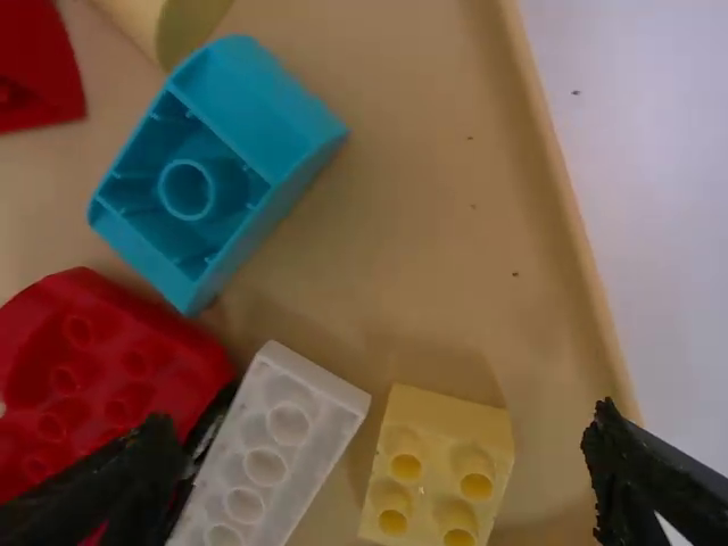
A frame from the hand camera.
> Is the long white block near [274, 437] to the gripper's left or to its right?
left
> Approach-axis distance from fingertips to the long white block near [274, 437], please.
1.7 cm
